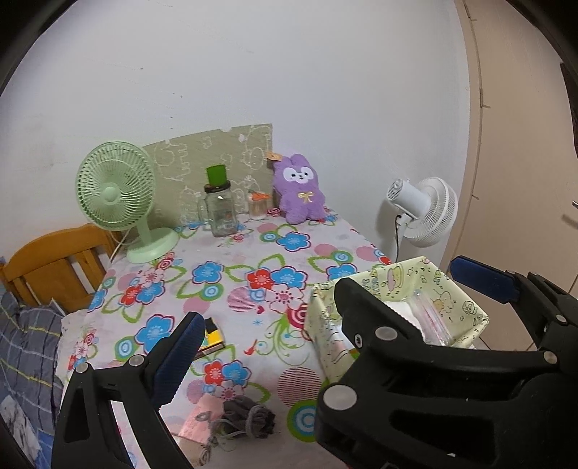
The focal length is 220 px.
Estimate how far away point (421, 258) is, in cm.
30.4
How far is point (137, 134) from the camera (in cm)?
47.2
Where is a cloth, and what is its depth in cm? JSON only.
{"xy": [251, 279], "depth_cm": 43.4}
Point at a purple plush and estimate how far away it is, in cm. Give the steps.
Pixel: (296, 183)
Endpoints: (280, 195), (318, 183)
Apparent size = √((318 − 280)² + (195 − 183)²) = 40 px
Physical size ≈ 11.8 cm
Depth = focal length × physical size ÷ apparent size = 220 × 11.8 ÷ 40 = 64.9 cm
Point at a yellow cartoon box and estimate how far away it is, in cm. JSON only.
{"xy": [394, 282], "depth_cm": 30.1}
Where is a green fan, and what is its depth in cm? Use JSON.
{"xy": [115, 178], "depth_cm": 33.8}
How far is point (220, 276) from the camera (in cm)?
44.5
